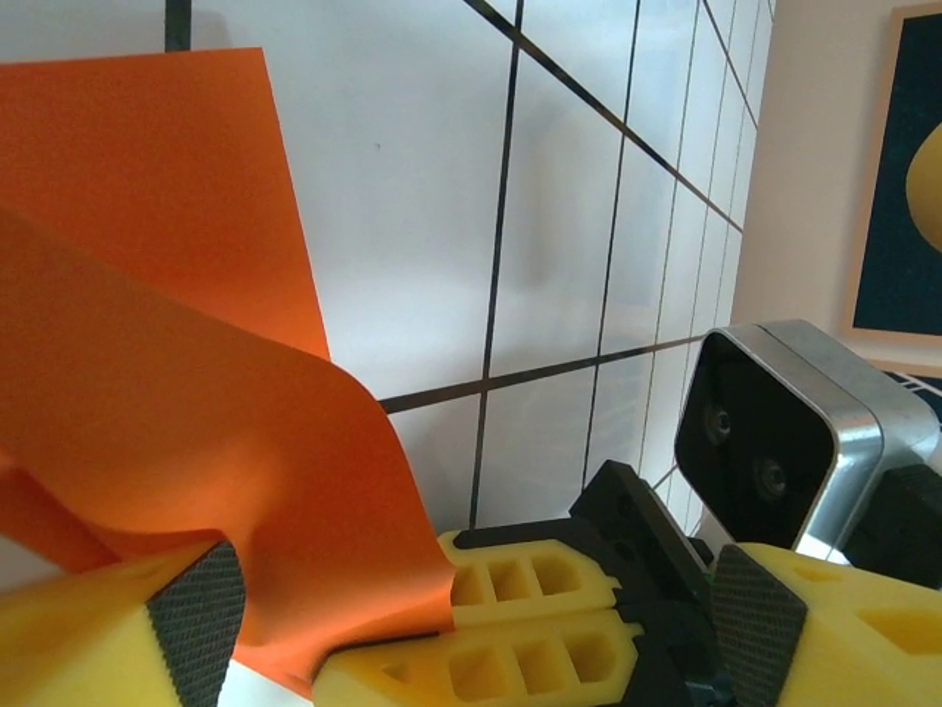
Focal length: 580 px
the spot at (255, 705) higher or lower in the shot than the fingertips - lower
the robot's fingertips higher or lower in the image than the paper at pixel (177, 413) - lower
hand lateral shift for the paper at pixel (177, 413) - left: 4.2 centimeters
